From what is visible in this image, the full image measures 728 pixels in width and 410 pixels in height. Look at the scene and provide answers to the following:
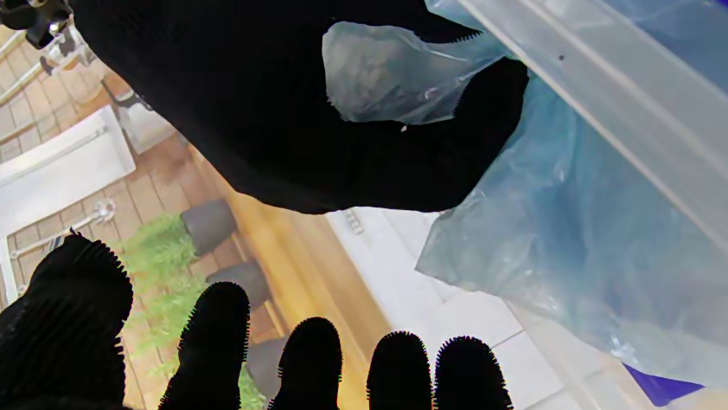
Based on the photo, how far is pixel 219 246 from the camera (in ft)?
1.512

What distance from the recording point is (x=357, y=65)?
158mm

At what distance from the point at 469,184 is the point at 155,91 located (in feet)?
0.348

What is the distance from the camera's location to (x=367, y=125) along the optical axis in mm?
161

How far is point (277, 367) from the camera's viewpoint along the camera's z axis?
406 mm

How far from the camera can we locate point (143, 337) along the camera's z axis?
0.417 meters

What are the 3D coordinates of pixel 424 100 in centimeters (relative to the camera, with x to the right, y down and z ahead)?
(2.0, -3.6, 17.5)

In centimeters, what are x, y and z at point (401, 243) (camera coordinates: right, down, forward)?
(3.2, 3.6, 44.4)

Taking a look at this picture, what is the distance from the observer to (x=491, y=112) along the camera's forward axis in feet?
0.549

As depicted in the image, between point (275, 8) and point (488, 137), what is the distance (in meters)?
0.079

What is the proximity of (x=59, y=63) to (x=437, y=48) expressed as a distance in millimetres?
601

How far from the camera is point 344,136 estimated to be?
15.5 cm

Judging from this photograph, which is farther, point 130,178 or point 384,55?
point 130,178

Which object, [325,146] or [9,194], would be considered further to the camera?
[9,194]

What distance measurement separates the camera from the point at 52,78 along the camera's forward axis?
1.859 feet

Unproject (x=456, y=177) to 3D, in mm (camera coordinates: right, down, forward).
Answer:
(29, -8, 162)

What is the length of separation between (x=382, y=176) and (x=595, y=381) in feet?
1.030

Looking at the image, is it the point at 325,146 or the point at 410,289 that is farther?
the point at 410,289

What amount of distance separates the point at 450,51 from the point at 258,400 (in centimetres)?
33.8

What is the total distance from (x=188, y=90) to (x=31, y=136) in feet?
1.785

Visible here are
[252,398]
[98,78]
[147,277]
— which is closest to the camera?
[252,398]

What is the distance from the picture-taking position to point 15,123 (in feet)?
1.808

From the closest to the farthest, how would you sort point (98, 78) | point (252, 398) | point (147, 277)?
1. point (252, 398)
2. point (147, 277)
3. point (98, 78)
